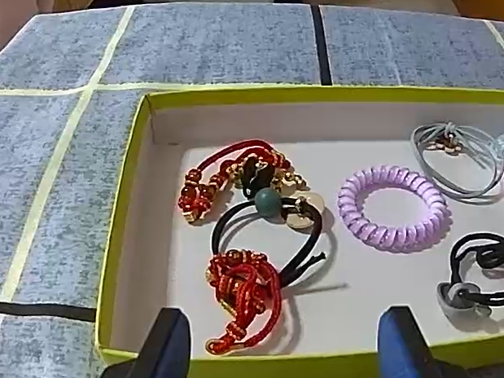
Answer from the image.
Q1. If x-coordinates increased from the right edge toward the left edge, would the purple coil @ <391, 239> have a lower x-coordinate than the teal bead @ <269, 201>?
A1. yes

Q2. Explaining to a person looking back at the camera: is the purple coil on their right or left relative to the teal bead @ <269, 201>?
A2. left

